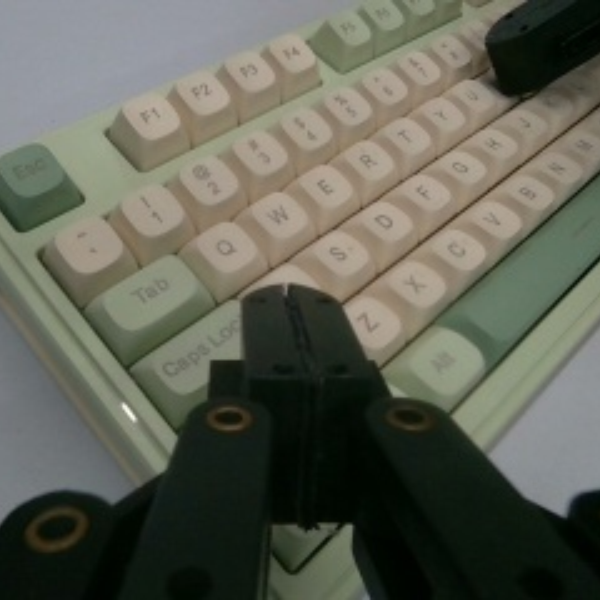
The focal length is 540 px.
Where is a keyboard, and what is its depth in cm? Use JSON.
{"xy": [331, 166], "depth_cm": 16.3}
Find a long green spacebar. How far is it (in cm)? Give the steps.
Location: (476, 331)
Edges: (513, 252), (555, 298)
Apparent size = sqrt((555 - 513)**2 + (298 - 252)**2) = 62 px
Physical size ~ 1.7 cm
Depth = focal length * physical size / apparent size = 540 * 1.7 / 62 = 14.8 cm
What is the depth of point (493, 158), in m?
0.17
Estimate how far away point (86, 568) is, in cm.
5.2
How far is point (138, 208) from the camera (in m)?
0.14
